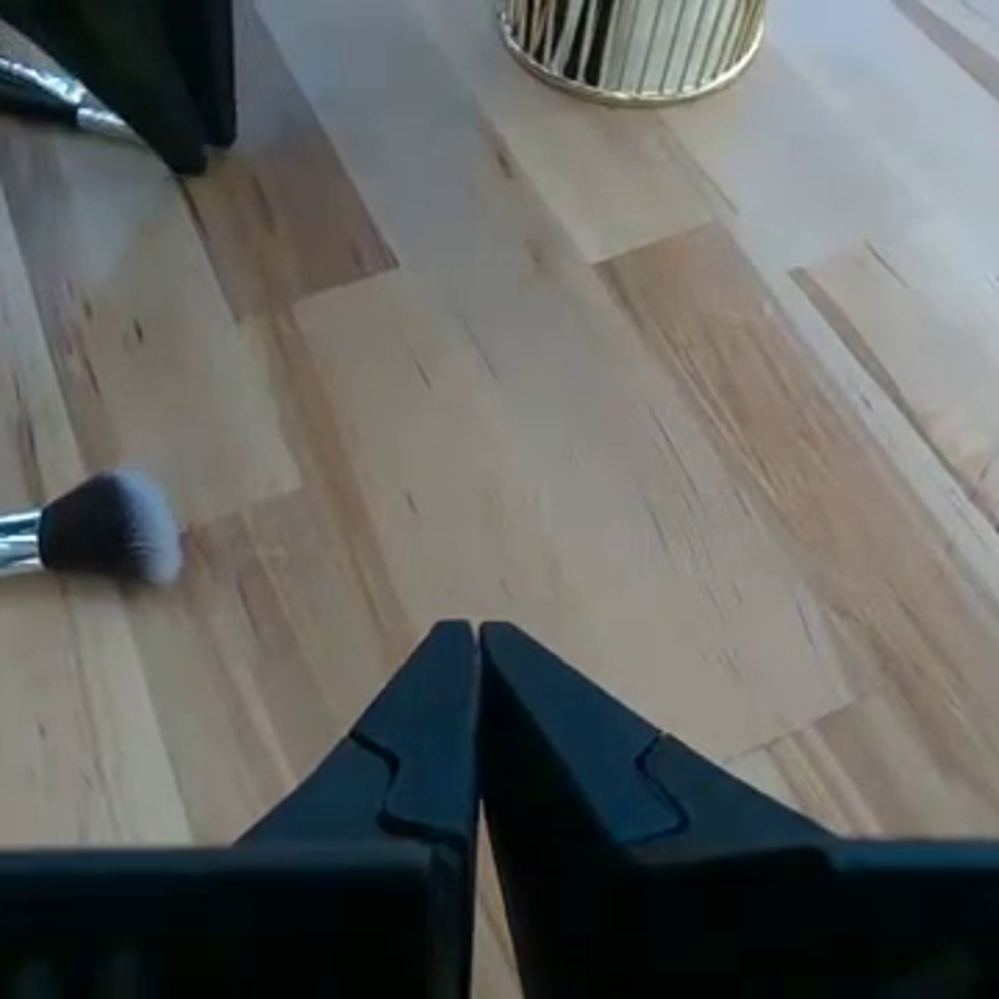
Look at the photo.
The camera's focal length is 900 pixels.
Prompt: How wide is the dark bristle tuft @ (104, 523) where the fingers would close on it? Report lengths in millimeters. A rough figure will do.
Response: approx. 27 mm

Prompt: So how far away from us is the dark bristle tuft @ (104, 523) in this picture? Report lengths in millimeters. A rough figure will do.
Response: approx. 180 mm

